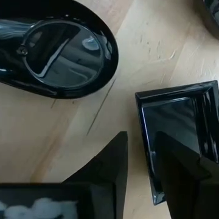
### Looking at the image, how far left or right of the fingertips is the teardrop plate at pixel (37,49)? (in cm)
5.1 centimeters to the left

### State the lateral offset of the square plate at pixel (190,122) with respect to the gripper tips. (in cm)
3.2 centimeters to the right

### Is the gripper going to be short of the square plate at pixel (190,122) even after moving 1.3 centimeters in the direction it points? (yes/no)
yes

